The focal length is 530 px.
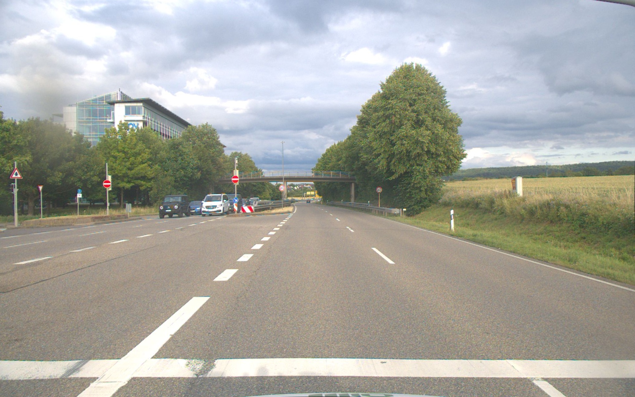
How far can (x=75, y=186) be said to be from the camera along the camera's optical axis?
61.5 meters

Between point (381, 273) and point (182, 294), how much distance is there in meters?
4.29

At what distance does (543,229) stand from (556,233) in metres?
1.45

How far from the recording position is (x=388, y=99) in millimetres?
48688

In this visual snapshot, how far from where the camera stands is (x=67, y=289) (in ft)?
29.0

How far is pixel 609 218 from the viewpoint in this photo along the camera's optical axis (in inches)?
745

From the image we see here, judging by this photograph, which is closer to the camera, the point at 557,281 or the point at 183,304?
the point at 183,304

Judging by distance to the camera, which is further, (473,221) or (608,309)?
(473,221)

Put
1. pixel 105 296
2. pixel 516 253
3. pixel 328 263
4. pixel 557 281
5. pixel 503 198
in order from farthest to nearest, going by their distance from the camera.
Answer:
pixel 503 198, pixel 516 253, pixel 328 263, pixel 557 281, pixel 105 296

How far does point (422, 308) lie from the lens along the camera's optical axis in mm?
7502

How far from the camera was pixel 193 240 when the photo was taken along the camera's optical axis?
1912 centimetres

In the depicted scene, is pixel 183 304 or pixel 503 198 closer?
pixel 183 304

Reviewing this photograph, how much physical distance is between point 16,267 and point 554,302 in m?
11.2

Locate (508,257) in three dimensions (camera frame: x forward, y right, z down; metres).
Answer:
(14.11, 4.90, 1.57)

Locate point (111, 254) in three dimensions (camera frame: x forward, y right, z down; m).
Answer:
(14.46, -5.73, 1.52)

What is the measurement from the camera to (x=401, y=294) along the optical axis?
849 cm

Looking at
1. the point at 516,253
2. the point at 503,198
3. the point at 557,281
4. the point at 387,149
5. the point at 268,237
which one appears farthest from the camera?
the point at 387,149

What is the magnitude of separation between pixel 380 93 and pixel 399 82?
985 centimetres

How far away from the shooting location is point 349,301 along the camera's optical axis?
7922 mm

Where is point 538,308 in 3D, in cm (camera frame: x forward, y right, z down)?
(750, 303, 152)

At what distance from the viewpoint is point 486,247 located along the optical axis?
55.8 feet

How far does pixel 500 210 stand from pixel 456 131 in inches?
844

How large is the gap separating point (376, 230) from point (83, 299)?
1855cm
